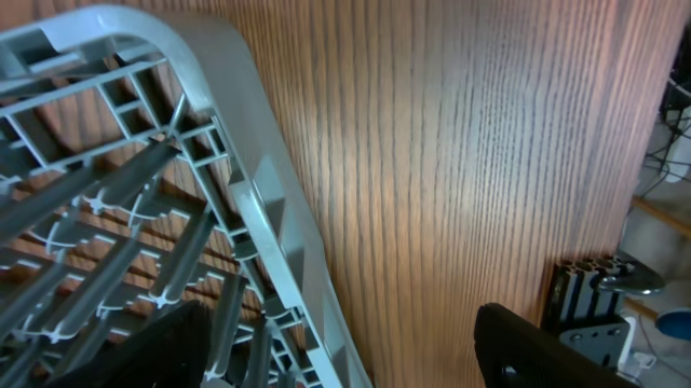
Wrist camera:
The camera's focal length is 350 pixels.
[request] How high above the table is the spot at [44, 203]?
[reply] 1.3 inches
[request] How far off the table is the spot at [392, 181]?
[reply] 0.0 inches
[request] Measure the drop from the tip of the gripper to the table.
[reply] 6.3 inches
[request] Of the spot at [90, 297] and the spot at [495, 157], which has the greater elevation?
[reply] the spot at [90, 297]
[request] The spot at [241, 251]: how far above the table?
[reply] 0.6 inches
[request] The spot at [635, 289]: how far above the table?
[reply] 1.3 inches
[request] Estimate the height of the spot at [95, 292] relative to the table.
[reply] 1.6 inches
